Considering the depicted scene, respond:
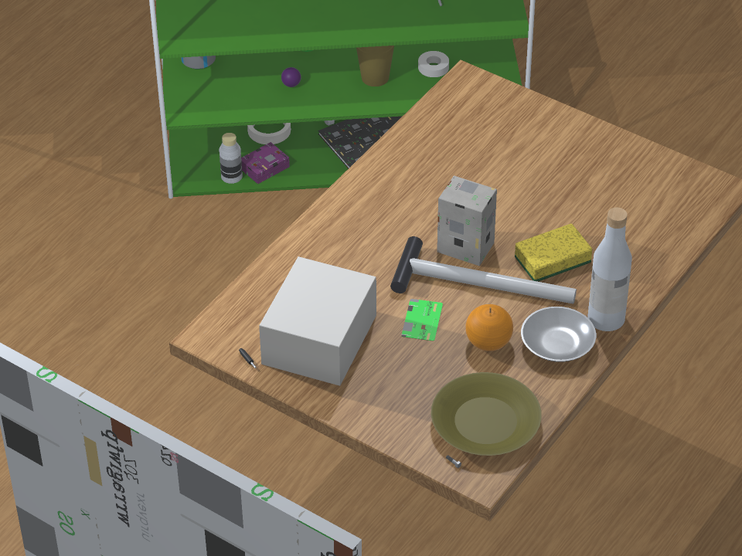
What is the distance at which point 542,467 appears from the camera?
4.093 metres

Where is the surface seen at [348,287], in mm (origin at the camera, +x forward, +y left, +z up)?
(3358, 36, -15)

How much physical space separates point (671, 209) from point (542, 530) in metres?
0.724

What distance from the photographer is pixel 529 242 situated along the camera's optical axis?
3512mm

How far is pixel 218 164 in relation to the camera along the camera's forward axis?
4699 mm

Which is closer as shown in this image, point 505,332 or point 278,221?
point 505,332

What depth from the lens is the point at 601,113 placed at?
4.826 meters

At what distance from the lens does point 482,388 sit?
3.313 meters

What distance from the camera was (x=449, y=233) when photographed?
3498 mm

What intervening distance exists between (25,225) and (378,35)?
0.871 metres

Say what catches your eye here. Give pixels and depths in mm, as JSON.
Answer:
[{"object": "hammer", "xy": [471, 276], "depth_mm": 3470}, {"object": "box", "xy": [466, 220], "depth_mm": 3459}]

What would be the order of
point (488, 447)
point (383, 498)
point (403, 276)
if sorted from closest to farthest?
point (488, 447)
point (403, 276)
point (383, 498)

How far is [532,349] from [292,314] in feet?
1.267

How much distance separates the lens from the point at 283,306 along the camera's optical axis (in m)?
3.329

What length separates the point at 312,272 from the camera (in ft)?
11.093

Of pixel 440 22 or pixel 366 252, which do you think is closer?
pixel 366 252

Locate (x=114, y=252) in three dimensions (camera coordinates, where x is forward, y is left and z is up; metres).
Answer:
(4.517, 0.546, 0.055)

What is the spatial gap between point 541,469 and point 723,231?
71.9 cm
